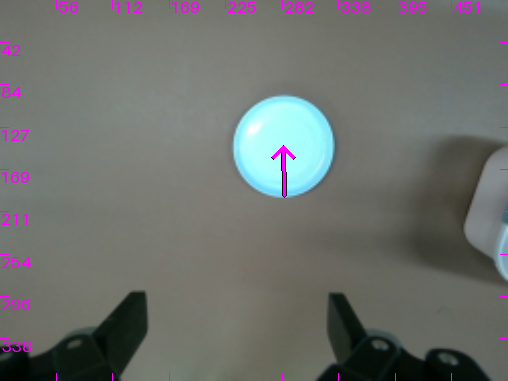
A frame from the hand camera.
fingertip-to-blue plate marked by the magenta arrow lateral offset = right: 6.1 cm
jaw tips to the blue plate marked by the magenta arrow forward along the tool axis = 42.9 cm
